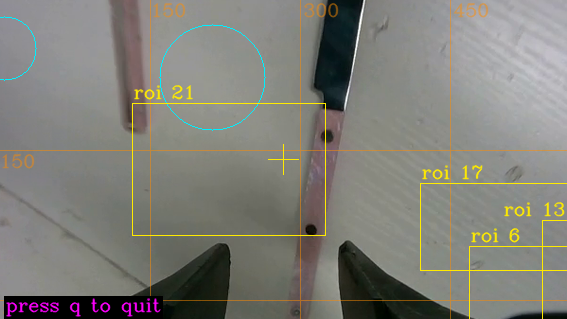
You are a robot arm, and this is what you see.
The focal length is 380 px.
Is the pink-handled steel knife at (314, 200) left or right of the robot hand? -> Right
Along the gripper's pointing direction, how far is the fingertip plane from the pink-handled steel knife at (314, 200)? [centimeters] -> Roughly 3.6cm
